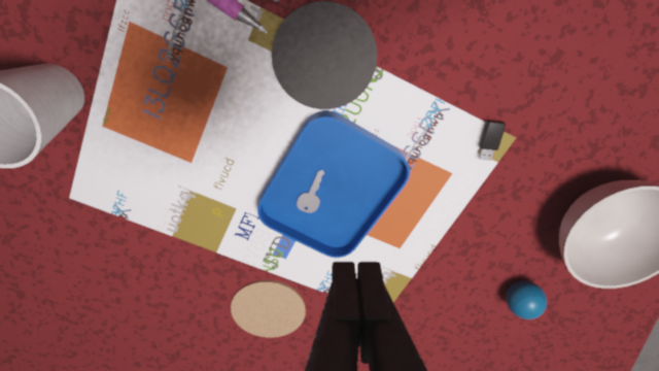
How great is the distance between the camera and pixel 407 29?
372mm

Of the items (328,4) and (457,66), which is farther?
(457,66)

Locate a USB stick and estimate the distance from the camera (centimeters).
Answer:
[490, 138], 40.9 centimeters

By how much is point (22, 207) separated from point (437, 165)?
43.6cm

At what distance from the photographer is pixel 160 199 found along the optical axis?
44.9 cm

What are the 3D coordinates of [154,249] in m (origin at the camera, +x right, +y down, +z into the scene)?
(-0.196, 0.072, 0.482)

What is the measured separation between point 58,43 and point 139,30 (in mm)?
75

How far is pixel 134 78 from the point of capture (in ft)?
1.277

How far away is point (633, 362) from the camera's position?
1.886 feet

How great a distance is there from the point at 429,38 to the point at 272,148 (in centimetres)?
17.8

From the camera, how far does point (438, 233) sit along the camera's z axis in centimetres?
47.2

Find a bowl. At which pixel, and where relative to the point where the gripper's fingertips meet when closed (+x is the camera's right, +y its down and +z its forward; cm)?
[613, 234], offset (30.3, 2.5, 34.5)

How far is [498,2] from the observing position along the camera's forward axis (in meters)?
0.363

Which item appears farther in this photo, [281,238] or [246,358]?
[246,358]

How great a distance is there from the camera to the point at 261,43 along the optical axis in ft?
1.232

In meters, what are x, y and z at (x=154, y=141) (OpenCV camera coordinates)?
(-0.170, -0.043, 0.418)

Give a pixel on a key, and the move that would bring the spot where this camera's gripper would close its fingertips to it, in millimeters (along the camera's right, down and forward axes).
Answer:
(310,196), offset (-27, -17, 317)

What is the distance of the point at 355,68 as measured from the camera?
0.382 meters

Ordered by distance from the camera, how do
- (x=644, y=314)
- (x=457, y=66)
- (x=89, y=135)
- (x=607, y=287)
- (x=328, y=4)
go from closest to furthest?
(x=328, y=4)
(x=457, y=66)
(x=89, y=135)
(x=607, y=287)
(x=644, y=314)

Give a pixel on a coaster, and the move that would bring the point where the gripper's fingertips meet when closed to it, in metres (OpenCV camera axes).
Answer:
[323,55], offset (-0.012, -0.142, 0.252)

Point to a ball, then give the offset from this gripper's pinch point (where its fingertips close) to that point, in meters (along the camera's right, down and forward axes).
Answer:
(526, 300), offset (0.210, 0.098, 0.348)

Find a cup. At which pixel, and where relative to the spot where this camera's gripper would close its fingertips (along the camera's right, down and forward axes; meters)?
(44, 103), offset (-0.226, -0.091, 0.204)

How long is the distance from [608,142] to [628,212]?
9.0 cm
